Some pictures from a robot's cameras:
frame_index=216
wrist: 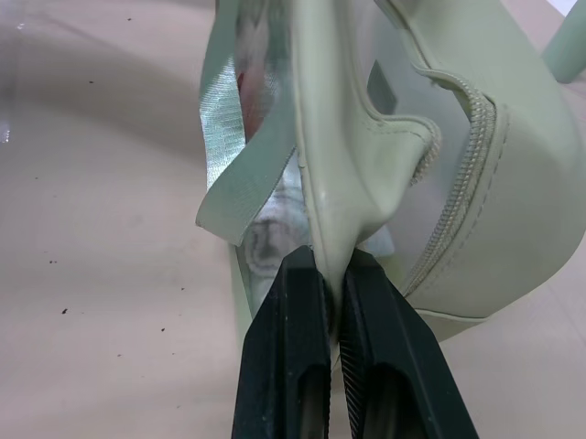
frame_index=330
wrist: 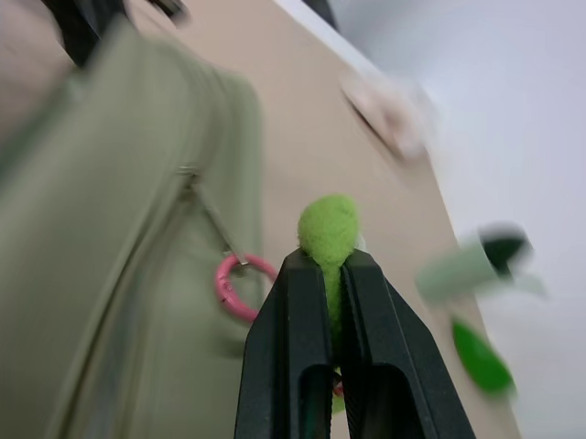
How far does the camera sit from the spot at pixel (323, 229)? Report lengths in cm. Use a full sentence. The scene depth at the spot at pixel (323, 229) is 8.3 centimetres.
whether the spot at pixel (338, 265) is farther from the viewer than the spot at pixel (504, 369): no
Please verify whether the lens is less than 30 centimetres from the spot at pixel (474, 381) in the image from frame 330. no
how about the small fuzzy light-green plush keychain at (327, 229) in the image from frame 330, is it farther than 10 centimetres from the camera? no
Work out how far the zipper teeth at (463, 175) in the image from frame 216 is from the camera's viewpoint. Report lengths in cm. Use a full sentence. Looking through the camera, the zipper teeth at (463, 175) in the image from frame 216 is about 8.4 centimetres away.
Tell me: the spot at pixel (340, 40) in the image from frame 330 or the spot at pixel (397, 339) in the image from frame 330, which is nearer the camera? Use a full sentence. The nearer to the camera, of the spot at pixel (340, 40) in the image from frame 330 and the spot at pixel (397, 339) in the image from frame 330, is the spot at pixel (397, 339) in the image from frame 330.
